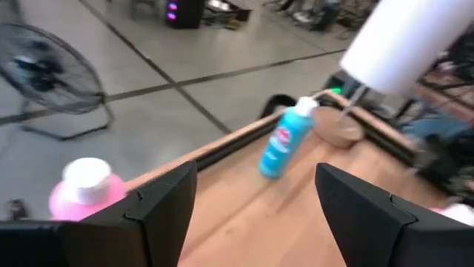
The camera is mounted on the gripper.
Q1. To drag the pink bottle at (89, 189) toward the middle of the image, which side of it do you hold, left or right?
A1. Right

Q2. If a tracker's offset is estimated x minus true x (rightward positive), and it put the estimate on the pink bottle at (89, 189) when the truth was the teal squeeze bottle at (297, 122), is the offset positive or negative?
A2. Negative

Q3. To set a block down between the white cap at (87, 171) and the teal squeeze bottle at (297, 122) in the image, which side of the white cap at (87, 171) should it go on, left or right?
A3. Right

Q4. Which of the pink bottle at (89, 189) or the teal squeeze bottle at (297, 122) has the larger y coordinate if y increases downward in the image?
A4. The pink bottle

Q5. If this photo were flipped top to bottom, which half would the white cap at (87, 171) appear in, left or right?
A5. Left

